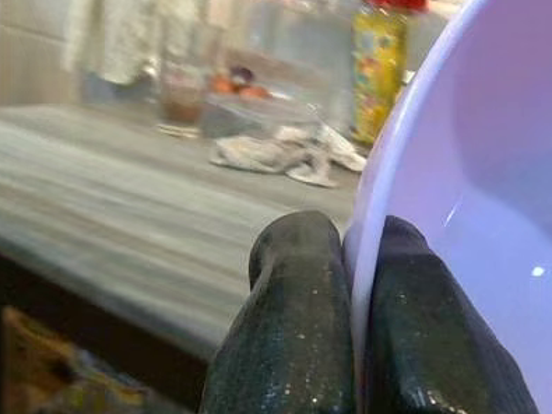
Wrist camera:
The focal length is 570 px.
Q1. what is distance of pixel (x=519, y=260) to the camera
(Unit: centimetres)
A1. around 12.6 centimetres

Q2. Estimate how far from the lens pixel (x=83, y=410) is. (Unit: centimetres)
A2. around 95.2 centimetres

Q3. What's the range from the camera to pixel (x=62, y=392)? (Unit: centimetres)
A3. around 98.1 centimetres

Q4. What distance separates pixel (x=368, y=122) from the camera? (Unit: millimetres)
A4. around 856 millimetres

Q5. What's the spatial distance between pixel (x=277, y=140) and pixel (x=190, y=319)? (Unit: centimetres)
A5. around 41.3 centimetres

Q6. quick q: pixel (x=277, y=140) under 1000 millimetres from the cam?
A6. yes

